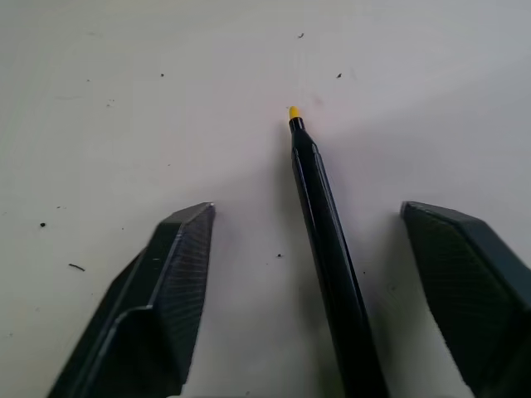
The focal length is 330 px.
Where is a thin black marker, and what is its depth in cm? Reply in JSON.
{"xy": [325, 248], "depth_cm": 9.4}
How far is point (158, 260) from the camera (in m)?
0.07
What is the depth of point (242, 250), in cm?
10.4
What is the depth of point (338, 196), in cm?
10.8
